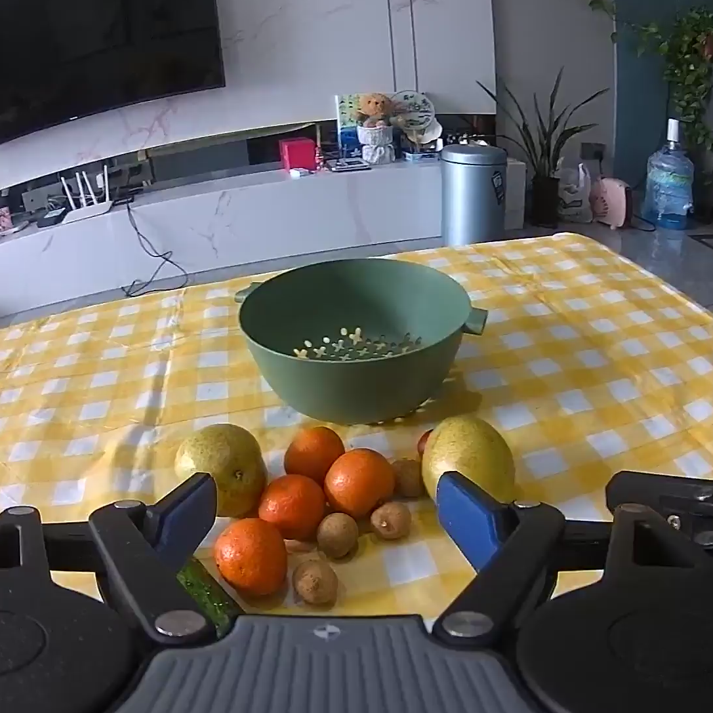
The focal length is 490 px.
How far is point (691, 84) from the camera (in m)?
1.741
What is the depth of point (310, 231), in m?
1.814
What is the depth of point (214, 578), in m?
0.258
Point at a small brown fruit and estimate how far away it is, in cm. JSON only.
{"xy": [390, 520], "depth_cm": 28.9}
